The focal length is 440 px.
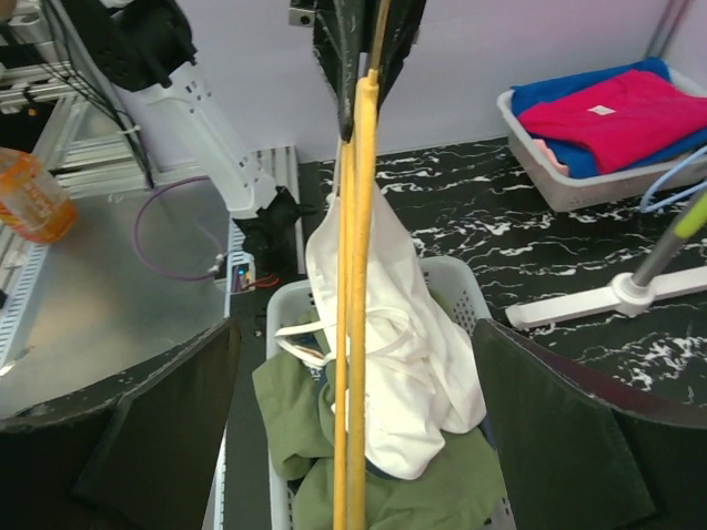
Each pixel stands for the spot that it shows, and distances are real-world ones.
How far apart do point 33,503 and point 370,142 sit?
0.143m

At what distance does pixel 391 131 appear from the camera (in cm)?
88.2

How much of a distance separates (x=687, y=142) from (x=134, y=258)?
89.9cm

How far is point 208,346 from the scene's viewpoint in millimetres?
115

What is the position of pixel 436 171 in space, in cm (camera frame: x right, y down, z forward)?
(15.9, -17.9, 83.0)

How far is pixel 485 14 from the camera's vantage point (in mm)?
745

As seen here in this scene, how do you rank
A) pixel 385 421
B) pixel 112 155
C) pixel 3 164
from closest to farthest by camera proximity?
1. pixel 385 421
2. pixel 3 164
3. pixel 112 155

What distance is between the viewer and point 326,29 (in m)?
0.228

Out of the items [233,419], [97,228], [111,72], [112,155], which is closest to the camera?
[111,72]

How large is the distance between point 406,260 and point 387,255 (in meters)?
0.024

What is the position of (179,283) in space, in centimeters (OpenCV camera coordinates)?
(-28.6, 3.0, 71.4)

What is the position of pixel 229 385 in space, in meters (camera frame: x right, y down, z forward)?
(-0.039, 0.037, 0.135)

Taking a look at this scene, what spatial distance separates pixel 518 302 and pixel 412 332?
0.288m

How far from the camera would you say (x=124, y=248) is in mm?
773

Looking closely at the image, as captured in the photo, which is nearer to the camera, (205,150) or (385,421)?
(385,421)

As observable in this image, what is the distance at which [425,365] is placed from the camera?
1.375ft

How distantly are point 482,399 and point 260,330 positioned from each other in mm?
340

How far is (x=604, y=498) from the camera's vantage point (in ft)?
0.225

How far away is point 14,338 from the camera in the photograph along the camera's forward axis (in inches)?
26.55

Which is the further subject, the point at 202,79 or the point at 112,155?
the point at 112,155

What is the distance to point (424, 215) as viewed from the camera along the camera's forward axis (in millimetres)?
762

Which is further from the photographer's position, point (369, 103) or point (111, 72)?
point (111, 72)

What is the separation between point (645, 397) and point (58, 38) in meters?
0.853
